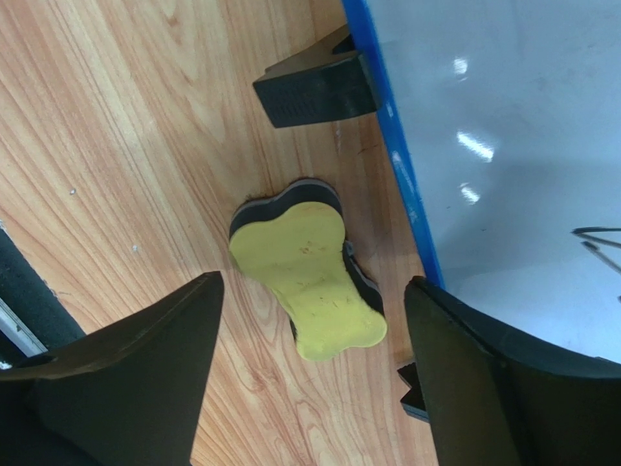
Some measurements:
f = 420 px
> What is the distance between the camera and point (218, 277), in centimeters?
14.6 centimeters.
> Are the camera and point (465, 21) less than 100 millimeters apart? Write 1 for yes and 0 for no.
1
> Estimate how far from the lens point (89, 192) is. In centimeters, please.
13.7 centimeters.
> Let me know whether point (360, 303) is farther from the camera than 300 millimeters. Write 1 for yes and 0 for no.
0
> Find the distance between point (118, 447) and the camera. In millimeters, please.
75 millimeters.
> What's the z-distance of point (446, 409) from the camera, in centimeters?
10.7 centimeters.
